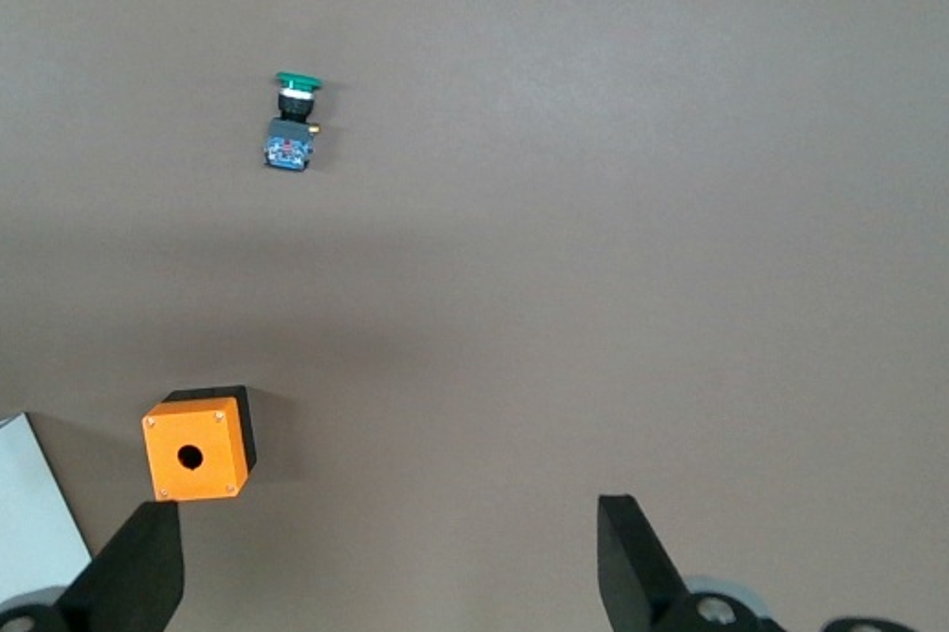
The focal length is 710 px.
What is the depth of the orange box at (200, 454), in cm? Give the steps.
Physical size ~ 9.2 cm
Edge pixels: (195, 391), (204, 497)
Size in the image = sqrt((204 - 195)**2 + (497 - 391)**2) = 106 px
Distance from the camera = focal length * physical size / size in the image = 710 * 9.2 / 106 = 61.6 cm
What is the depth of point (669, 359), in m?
0.642
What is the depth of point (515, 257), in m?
0.629
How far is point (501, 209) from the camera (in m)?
0.623
